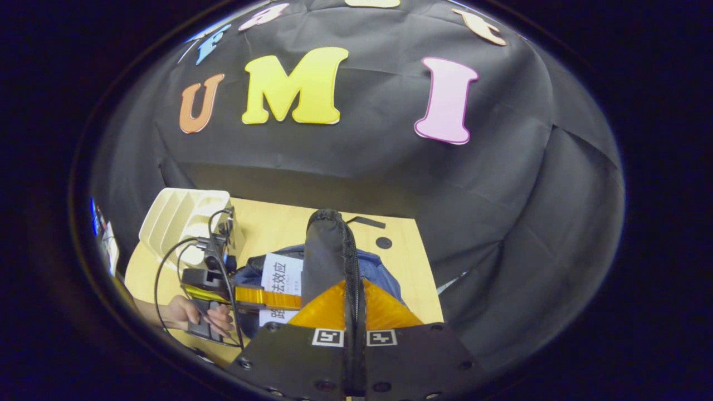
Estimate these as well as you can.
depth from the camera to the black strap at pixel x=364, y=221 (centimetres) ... 67.8
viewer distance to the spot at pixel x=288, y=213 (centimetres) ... 68.6
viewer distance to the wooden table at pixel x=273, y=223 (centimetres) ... 63.1
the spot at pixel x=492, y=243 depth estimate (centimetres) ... 65.8
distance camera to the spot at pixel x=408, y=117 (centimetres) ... 41.9
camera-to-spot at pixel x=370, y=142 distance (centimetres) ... 49.1
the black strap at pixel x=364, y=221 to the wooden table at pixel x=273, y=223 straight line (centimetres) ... 34.0
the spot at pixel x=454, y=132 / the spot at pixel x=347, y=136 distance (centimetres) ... 31.4
